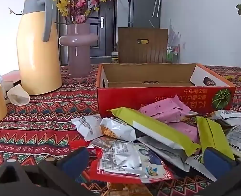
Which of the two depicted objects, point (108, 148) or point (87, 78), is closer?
point (108, 148)

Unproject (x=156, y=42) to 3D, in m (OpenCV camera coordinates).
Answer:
(0.273, -0.435, 1.340)

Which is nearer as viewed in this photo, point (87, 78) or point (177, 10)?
point (87, 78)

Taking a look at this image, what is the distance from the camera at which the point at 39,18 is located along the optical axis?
44.1cm

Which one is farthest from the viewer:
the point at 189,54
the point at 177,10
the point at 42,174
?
the point at 177,10

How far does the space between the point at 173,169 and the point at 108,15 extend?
16.251ft

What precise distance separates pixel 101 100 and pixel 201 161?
22.0 cm

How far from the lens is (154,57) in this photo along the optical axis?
54.17 inches

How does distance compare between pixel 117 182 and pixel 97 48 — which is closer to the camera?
pixel 117 182

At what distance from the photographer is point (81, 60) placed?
65.1 centimetres

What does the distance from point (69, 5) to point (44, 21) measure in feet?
0.475

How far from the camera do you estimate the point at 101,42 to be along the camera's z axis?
15.645 feet

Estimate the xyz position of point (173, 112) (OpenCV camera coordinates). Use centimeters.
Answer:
(9.1, 2.4, 30.0)

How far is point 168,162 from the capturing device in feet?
0.794

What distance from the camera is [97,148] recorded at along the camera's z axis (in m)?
0.223

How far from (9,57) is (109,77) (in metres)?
2.812

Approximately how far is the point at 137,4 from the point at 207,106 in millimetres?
3054

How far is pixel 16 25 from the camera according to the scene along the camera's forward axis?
2390mm

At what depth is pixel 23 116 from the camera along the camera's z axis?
1.281 ft

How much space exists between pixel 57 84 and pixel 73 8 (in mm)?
265

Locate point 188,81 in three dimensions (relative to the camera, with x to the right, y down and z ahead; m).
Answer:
(0.236, -0.058, 0.591)

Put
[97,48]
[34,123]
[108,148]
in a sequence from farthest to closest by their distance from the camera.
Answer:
1. [97,48]
2. [34,123]
3. [108,148]

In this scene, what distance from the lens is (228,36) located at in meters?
1.142
